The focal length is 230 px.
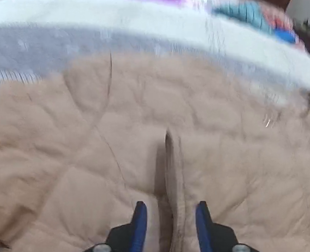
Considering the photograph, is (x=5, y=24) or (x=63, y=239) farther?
(x=5, y=24)

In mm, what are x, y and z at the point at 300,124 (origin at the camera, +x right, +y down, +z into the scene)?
(194, -7, 257)

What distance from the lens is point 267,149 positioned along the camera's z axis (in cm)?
22.1

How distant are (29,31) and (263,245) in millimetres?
469

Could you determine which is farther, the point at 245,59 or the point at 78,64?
the point at 245,59

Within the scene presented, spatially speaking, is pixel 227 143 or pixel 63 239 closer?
pixel 63 239

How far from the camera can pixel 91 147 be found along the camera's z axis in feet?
0.609

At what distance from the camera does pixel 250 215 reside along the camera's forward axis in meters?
0.171

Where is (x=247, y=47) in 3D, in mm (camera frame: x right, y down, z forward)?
(180, -162, 404)

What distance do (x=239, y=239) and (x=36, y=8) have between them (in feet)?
1.900

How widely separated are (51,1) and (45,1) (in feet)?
0.059

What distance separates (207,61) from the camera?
0.310 m

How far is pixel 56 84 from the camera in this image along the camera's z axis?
23.5 centimetres

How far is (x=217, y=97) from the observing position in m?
0.252

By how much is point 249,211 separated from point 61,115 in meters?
0.193

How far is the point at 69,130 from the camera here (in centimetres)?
19.3

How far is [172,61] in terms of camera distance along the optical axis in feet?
0.942
